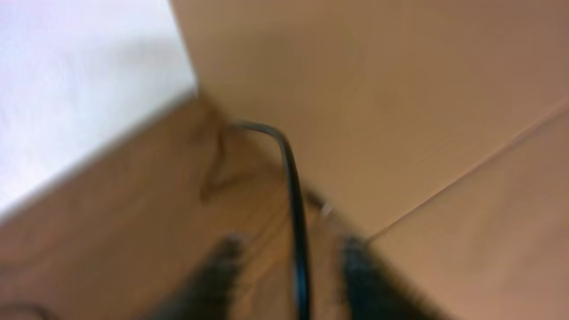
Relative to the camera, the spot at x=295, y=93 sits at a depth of 12.5 inches.
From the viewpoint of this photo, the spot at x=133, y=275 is 15.2 inches away.
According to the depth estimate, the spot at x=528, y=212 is 8.0 inches from the camera.
